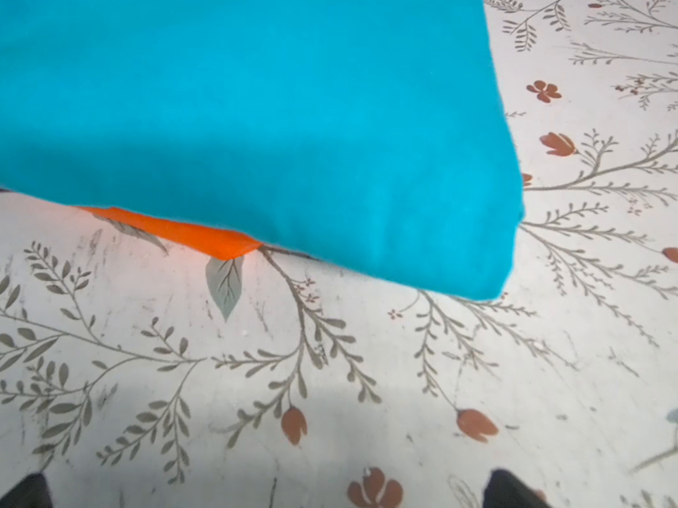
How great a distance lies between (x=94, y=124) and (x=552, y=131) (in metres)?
0.21

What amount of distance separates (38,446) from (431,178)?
0.463ft

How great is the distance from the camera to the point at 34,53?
0.11 meters

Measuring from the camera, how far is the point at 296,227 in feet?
0.38

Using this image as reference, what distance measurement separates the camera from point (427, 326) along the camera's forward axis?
16.4 cm

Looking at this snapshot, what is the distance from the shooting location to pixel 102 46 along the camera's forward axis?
0.11m

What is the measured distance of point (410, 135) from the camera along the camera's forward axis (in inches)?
4.96

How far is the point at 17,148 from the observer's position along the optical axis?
4.03 inches

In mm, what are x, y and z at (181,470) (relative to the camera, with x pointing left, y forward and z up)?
(48, 126, -61)

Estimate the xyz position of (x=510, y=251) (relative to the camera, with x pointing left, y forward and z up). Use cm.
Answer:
(-4.5, 12.7, 0.1)

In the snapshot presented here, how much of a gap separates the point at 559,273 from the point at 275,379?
0.12 metres

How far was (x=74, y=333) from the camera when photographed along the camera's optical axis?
0.14m

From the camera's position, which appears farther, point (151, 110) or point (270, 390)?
point (270, 390)

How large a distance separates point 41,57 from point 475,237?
12.8cm

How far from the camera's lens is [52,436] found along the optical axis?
0.13m

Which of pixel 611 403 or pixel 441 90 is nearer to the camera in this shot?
pixel 441 90

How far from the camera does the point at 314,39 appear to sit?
131mm

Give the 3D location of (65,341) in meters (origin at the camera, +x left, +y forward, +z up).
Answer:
(0.099, 0.143, -0.030)

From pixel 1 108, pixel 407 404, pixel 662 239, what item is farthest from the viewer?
pixel 662 239

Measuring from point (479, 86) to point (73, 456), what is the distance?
165mm

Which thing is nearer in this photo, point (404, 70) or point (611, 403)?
point (404, 70)

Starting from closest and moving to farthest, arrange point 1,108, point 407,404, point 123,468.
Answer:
point 1,108, point 123,468, point 407,404

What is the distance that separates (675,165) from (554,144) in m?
0.05
